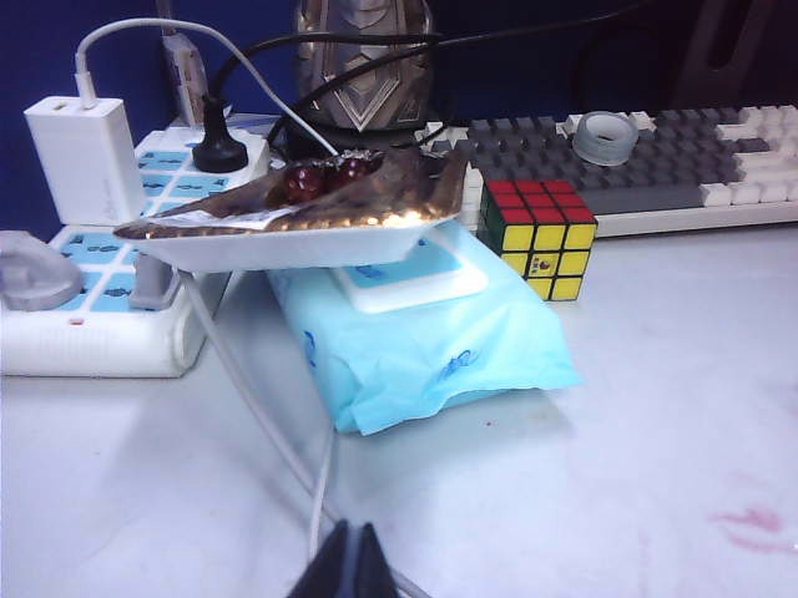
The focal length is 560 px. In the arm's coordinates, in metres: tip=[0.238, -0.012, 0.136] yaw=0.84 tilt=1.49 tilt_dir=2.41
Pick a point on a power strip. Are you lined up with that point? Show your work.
Power strip: pixel (95, 335)
Spot straight below the gripper: below the picture
Error right in the picture ~ -0.140 m
Error up in the picture ~ 0.155 m
Picture right, in the arm's axes = (cos(yaw), sin(yaw)) = (cos(0.84), sin(0.84)) = (0.667, 0.745)
Picture up, in the arm's axes = (-sin(yaw), cos(yaw)) = (-0.745, 0.667)
Move = error right * picture right + error up * picture up = -0.140 * (0.667, 0.745) + 0.155 * (-0.745, 0.667) = (-0.209, -0.001) m
Target = tip + move = (0.238, -0.012) + (-0.209, -0.001) = (0.029, -0.013) m
Length of the move = sqrt((-0.209)**2 + (-0.001)**2) = 0.209 m
Lined up (within 0.02 m)? 0.209 >= 0.02, so no
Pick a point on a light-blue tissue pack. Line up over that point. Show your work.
Light-blue tissue pack: pixel (389, 368)
Spot straight below the gripper: below the picture
Error right in the picture ~ 0.000 m
Error up in the picture ~ 0.130 m
Picture right, in the arm's axes = (cos(yaw), sin(yaw)) = (cos(0.84), sin(0.84)) = (0.667, 0.745)
Picture up, in the arm's axes = (-sin(yaw), cos(yaw)) = (-0.745, 0.667)
Move = error right * picture right + error up * picture up = 0.000 * (0.667, 0.745) + 0.130 * (-0.745, 0.667) = (-0.097, 0.087) m
Target = tip + move = (0.238, -0.012) + (-0.097, 0.087) = (0.141, 0.075) m
Length of the move = sqrt((-0.097)**2 + 0.087**2) = 0.130 m
Lined up before the move (within 0.02 m)? 0.130 >= 0.02, so no
